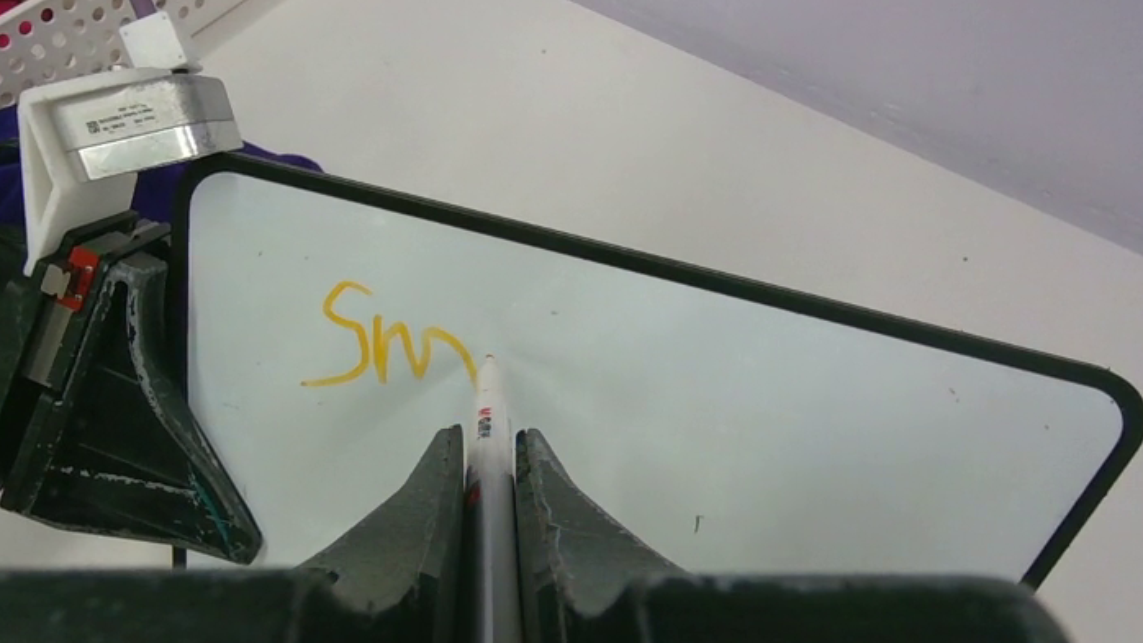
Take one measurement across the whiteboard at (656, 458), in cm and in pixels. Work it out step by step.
Real size ≈ 29.7 cm
Edges: (188, 344), (1055, 556)
Apparent size = √((1055 - 188)² + (556 - 344)²) = 893 px
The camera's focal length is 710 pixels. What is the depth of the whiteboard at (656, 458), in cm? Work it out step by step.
Distance = focal length · real size / apparent size = 710 · 29.7 / 893 = 23.6 cm
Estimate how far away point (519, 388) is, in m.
0.23
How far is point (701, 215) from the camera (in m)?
0.48
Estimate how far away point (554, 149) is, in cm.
49.6
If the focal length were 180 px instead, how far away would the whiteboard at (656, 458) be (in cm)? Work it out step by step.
Distance = focal length · real size / apparent size = 180 · 29.7 / 893 = 6.0 cm
